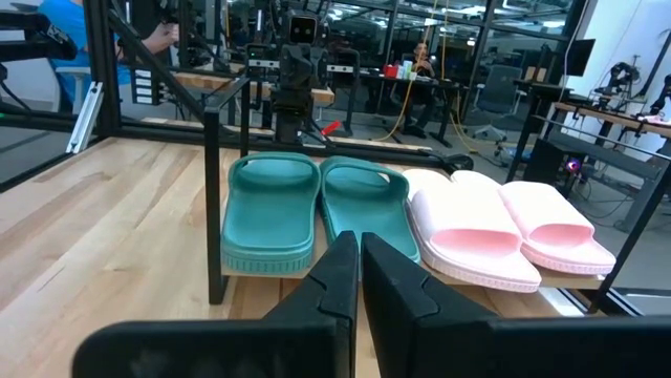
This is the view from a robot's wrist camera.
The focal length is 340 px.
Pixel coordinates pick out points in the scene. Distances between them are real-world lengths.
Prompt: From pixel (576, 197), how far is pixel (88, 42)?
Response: 3.81m

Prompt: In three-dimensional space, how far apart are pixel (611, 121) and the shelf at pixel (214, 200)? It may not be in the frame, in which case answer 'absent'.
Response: 3.69m

